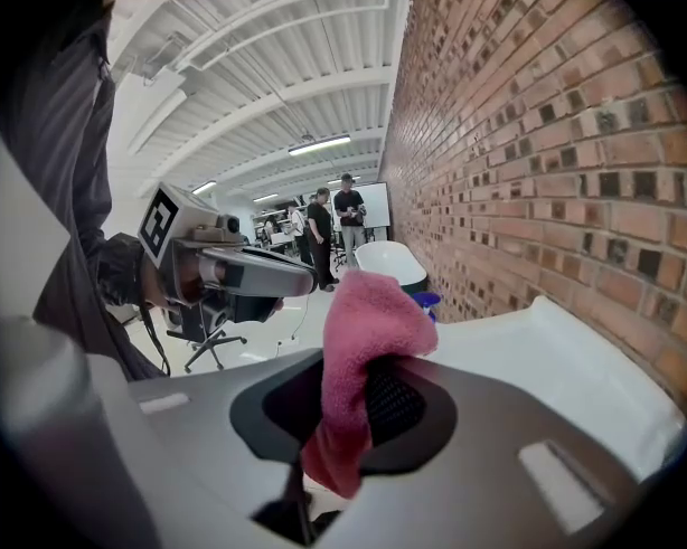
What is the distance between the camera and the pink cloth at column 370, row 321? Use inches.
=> Approximately 3.4 inches
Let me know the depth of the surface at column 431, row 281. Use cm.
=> Approximately 136.7 centimeters
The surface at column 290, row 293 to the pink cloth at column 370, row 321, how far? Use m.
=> Approximately 0.087 meters
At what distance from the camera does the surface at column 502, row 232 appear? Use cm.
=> Approximately 45.3 centimeters
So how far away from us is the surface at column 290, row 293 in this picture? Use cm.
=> Approximately 14.6 centimeters
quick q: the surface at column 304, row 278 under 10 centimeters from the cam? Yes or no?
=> No
